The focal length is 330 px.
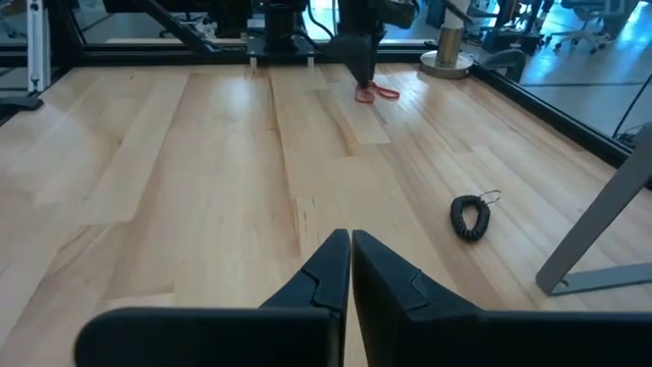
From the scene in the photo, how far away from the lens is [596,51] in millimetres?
3814

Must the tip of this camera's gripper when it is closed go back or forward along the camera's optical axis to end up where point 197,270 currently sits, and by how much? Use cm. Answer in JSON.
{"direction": "forward", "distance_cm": 13.6}

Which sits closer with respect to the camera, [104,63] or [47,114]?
[47,114]

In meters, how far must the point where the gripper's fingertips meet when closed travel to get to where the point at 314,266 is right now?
0.035

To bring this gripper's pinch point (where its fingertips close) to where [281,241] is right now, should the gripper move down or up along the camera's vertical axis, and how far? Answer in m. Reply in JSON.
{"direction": "down", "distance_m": 0.027}

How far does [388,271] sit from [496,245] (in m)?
0.246

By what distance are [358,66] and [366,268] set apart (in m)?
0.471

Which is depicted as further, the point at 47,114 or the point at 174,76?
the point at 174,76

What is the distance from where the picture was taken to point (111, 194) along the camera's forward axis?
308mm

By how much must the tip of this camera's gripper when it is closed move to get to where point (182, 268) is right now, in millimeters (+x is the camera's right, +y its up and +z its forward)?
(-116, -43, 136)

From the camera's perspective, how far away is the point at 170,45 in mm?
624

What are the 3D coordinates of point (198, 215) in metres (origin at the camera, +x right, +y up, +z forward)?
(-0.111, -0.026, 0.291)

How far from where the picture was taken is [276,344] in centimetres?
3.5

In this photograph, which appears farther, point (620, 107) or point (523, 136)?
point (620, 107)

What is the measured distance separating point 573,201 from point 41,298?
0.464 meters

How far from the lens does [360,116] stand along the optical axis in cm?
46.4

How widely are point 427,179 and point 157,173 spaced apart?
0.282 meters

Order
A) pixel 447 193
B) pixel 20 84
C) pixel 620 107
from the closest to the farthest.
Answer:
pixel 447 193
pixel 20 84
pixel 620 107

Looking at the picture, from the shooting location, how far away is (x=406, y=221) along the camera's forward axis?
0.298 m

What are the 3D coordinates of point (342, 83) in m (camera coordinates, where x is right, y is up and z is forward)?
(0.033, 0.177, 0.566)

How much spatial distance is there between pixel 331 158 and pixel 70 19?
515mm

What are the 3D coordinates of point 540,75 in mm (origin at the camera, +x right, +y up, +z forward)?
(2108, 1066, 3161)

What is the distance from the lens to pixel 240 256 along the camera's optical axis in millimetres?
257

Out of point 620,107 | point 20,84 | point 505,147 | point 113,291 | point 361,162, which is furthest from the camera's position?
point 620,107

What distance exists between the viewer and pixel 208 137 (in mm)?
400

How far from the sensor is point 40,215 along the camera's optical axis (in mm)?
282

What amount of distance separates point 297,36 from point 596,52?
470.3cm
